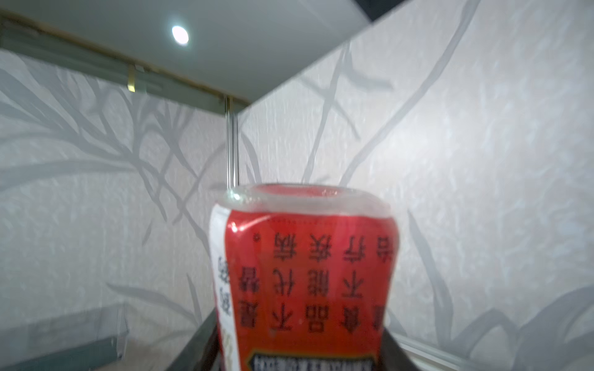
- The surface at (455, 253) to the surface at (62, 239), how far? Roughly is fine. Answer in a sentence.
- A string stretched from the surface at (455, 253) to the surface at (62, 239) would measure 31 inches.
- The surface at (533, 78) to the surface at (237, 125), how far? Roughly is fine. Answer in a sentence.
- A string stretched from the surface at (533, 78) to the surface at (237, 125) would measure 28 inches.
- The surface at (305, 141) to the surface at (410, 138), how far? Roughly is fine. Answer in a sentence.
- A string stretched from the surface at (305, 141) to the surface at (410, 138) would measure 10 inches.
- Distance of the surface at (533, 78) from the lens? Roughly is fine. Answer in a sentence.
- Relative to the camera, the surface at (533, 78) sits at a depth of 10 inches.
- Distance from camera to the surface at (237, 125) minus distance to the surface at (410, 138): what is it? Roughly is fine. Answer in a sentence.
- The surface at (237, 125) is farther from the camera than the surface at (410, 138) by 16 inches.
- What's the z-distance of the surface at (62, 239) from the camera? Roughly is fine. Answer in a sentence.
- The estimated depth of the surface at (62, 239) from the camera is 18 inches.
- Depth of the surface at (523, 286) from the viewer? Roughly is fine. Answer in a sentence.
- Seen from the camera, the surface at (523, 286) lies at a depth of 10 inches.
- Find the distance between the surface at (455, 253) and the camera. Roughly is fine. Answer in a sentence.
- From the viewpoint of this photo, the surface at (455, 253) is 12 inches away.
